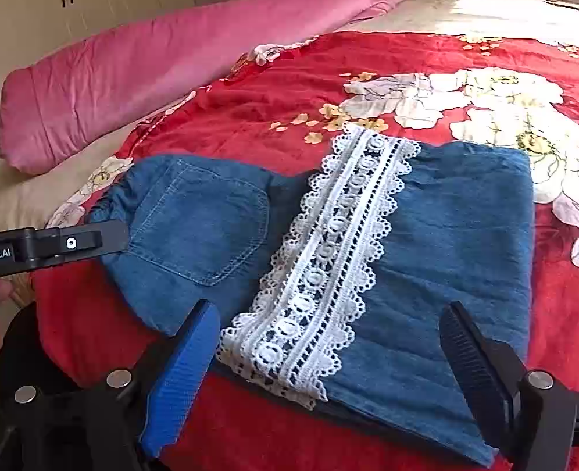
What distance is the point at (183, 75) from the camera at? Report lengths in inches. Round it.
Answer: 27 in
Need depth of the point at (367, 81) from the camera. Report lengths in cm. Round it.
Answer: 47 cm
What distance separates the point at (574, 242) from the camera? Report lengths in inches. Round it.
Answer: 7 in
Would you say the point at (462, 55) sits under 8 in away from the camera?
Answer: nope
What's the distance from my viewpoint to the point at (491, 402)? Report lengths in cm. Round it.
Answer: 7 cm
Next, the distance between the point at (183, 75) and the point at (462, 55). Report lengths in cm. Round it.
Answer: 56 cm
